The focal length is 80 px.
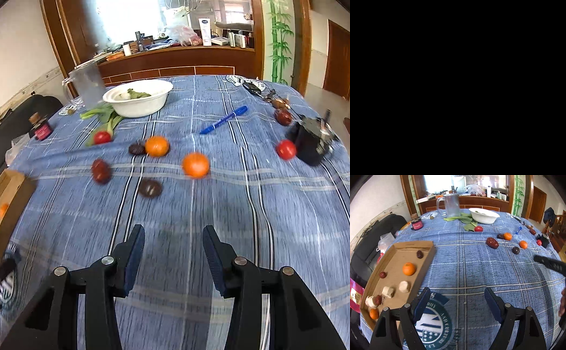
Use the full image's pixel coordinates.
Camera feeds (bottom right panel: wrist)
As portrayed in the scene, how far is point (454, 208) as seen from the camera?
356 mm

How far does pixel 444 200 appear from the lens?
322mm

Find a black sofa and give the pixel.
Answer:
(370, 239)

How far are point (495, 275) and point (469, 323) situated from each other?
0.124 meters

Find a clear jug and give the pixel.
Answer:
(451,205)

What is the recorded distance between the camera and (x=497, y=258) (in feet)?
0.699

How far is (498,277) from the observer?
17.9 cm

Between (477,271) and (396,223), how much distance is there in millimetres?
1311

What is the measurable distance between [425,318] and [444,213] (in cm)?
47.2

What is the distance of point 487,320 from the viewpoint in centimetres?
12.4

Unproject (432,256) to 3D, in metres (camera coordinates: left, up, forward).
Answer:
(0.071, 0.026, 0.225)

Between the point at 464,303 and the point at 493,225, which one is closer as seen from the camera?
the point at 464,303

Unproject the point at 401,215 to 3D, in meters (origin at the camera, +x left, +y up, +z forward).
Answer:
(0.996, 0.888, 1.013)

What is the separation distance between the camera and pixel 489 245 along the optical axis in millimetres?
240

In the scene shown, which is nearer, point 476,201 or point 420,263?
point 420,263

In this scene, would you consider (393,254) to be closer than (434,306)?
No

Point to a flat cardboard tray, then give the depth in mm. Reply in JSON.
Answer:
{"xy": [394, 248], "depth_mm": 266}

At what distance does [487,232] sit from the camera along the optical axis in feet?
0.904

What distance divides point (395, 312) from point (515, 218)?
663mm

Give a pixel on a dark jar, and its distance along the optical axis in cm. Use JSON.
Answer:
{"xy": [417, 224], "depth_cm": 34.8}

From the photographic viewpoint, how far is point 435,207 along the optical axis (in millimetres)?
880
